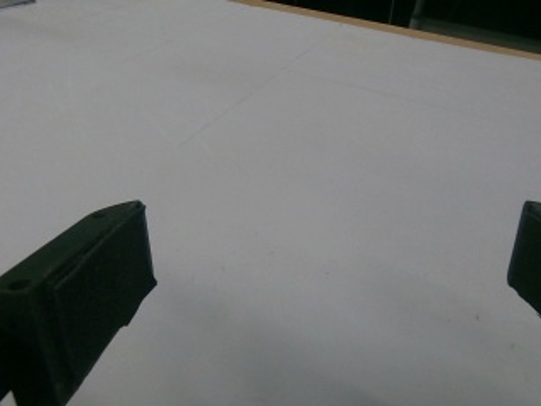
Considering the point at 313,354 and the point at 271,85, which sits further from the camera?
the point at 271,85

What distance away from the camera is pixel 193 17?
40.4 centimetres

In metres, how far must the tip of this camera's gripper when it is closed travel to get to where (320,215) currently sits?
0.07

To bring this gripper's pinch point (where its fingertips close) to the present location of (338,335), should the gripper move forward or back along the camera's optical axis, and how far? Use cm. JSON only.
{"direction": "forward", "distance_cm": 2.4}

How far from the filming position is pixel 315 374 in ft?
0.41

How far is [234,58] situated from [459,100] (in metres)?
0.19

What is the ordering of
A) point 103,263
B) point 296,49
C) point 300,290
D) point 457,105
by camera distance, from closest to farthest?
point 103,263, point 300,290, point 457,105, point 296,49

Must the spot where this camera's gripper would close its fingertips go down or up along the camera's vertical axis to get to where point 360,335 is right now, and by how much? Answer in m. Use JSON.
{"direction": "down", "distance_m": 0.043}

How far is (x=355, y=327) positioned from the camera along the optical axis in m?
0.14

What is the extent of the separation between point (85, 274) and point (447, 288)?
13.8cm

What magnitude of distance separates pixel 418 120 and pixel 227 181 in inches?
5.70

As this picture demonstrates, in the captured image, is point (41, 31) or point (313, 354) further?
point (41, 31)

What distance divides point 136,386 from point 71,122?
181 mm

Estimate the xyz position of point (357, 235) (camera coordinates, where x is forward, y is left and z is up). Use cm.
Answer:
(17.2, -4.1, -1.6)

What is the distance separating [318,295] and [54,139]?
183mm

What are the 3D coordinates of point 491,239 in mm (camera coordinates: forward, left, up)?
(171, -107, -18)

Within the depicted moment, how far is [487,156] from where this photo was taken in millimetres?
222

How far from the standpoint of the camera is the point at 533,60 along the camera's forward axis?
344 millimetres

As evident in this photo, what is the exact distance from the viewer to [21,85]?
0.909 ft

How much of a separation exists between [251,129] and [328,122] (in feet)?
0.17

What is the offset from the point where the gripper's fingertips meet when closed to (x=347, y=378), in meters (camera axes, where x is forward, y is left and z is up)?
(0.012, -0.009, -0.053)

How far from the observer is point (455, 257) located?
0.16 m

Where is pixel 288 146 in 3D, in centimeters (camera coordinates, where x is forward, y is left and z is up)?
(22.5, -1.1, 3.5)

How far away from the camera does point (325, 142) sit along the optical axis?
229 mm

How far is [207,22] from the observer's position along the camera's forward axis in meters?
0.39

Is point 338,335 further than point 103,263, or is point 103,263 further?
point 338,335

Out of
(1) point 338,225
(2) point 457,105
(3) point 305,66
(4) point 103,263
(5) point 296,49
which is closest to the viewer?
(4) point 103,263
